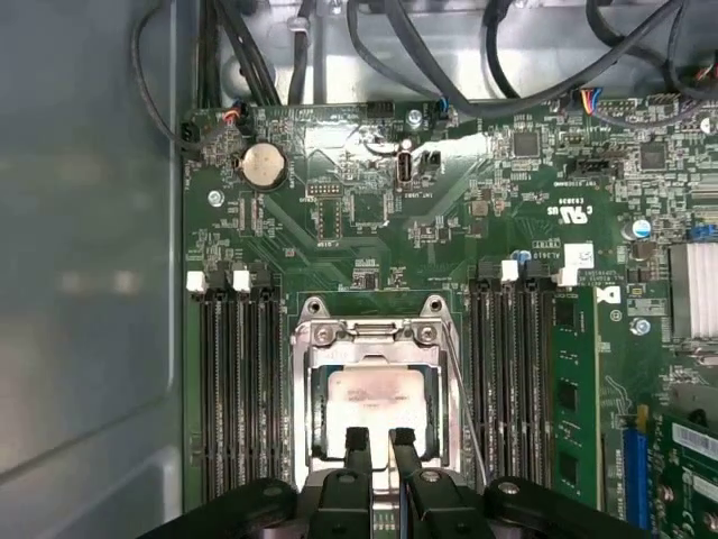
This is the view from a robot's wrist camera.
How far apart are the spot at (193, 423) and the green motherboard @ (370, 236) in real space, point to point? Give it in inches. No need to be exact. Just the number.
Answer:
5
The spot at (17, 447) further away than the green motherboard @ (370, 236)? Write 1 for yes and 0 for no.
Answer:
0
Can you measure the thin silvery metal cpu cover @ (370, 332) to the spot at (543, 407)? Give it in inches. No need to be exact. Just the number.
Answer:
3
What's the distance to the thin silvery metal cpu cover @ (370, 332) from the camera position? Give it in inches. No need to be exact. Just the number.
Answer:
8
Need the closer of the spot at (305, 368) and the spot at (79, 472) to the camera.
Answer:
spot at (79, 472)
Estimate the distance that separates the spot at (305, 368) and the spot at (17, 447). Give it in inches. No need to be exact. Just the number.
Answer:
4
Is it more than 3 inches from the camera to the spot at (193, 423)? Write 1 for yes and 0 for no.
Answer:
1
